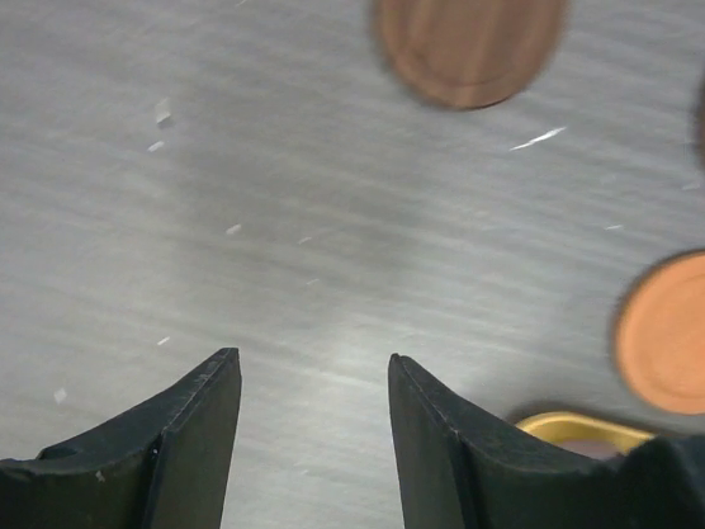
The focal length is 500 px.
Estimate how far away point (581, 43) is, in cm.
23.4
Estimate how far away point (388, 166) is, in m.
0.248
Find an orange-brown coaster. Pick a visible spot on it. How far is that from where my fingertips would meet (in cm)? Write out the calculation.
Where the fingertips would meet: at (312, 363), depth ≈ 14.9 cm
Orange-brown coaster: at (467, 53), depth ≈ 23.1 cm
Forward = object depth - fingertip depth = 23.1 - 14.9 = 8.2 cm
Right of the fingertips ≈ 7.1 cm
Down from the fingertips ≈ -13.5 cm
Total distance = √(forward² + right² + down²) = √(8.2² + 7.1² + (-13.5)²) = 17.3 cm
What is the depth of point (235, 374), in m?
0.145
